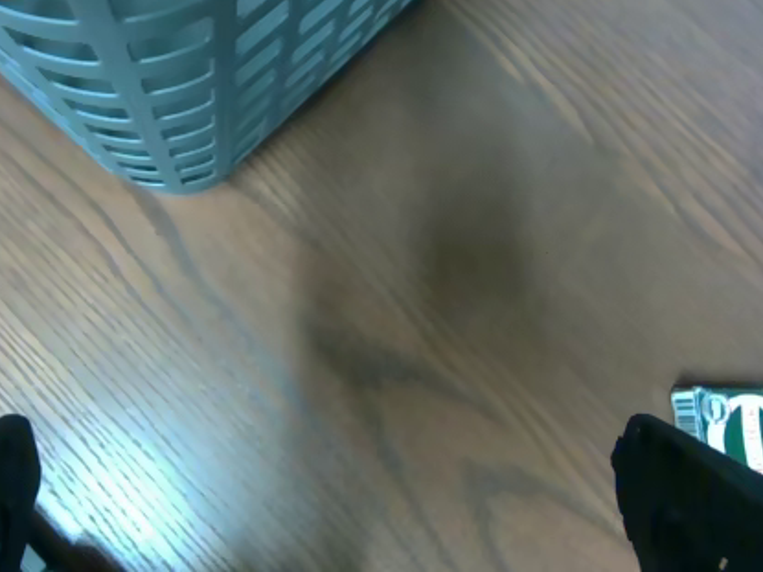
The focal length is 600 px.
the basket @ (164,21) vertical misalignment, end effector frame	54 mm up
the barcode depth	346 mm
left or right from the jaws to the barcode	Right
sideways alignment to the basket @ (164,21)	44 mm left
